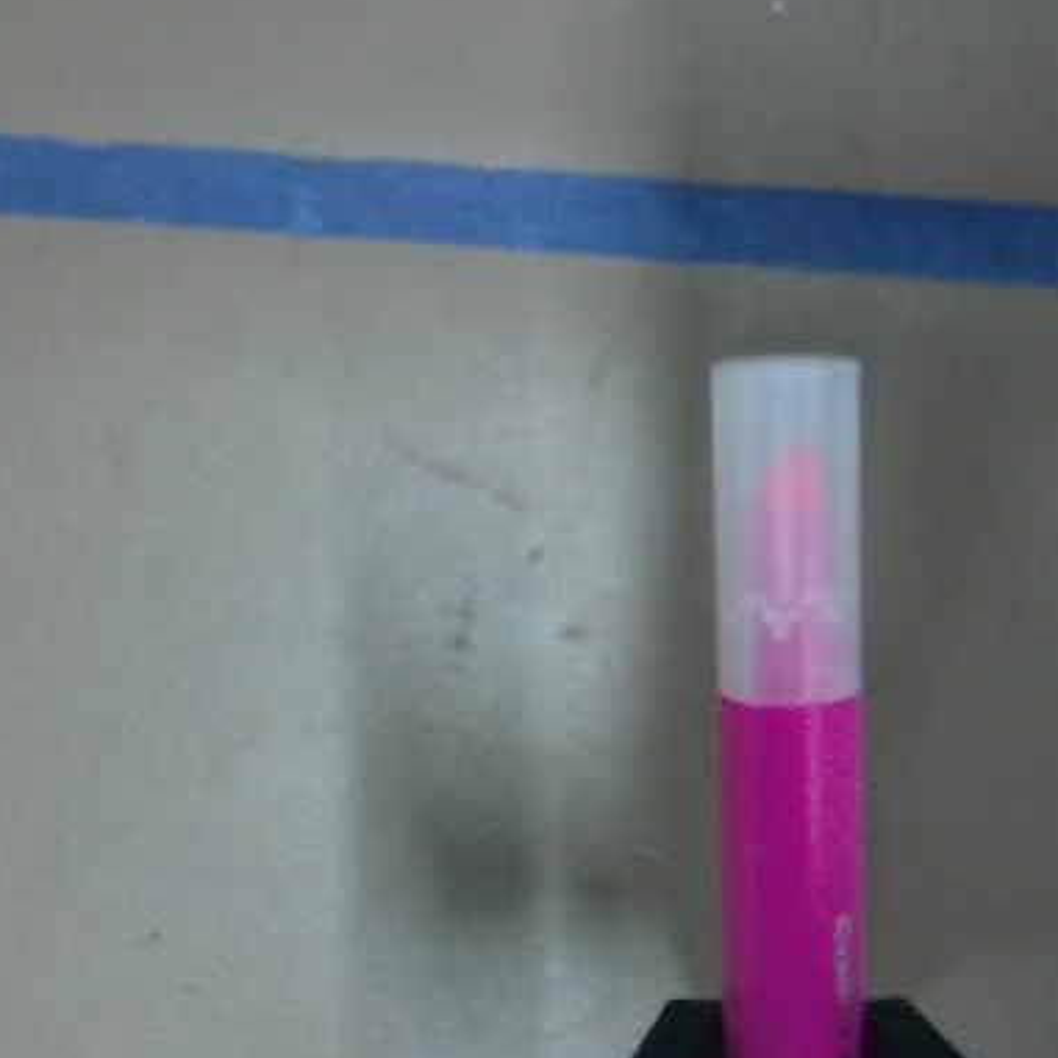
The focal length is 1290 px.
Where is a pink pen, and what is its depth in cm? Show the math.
Position in the image: (784, 412)
Edges: (723, 812), (859, 810)
Span in pixels = √((859 - 723)² + (812 - 810)²) = 136 px
Physical span ≈ 1.5 cm
Distance = focal length · physical span / span in pixels = 1290 · 1.5 / 136 = 14.2 cm
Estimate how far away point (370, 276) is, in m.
0.17
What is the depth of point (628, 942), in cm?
17.5
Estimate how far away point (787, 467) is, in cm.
14.3
